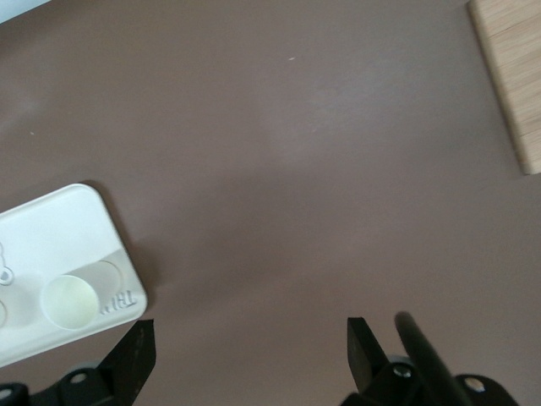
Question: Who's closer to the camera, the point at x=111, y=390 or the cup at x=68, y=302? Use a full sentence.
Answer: Comparing the point at x=111, y=390 with the cup at x=68, y=302, the nearer to the camera is the point at x=111, y=390.

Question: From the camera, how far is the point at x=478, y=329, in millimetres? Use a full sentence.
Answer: The range from the camera to the point at x=478, y=329 is 485 millimetres.

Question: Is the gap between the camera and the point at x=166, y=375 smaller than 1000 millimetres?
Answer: yes

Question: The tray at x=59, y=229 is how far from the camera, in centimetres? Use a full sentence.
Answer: The tray at x=59, y=229 sits 48.5 centimetres from the camera.

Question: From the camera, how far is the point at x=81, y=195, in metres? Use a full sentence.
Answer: In this image, the depth of the point at x=81, y=195 is roughly 0.472 metres.

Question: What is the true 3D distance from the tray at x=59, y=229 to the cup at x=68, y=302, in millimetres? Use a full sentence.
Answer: Between the tray at x=59, y=229 and the cup at x=68, y=302, the distance is 115 millimetres.

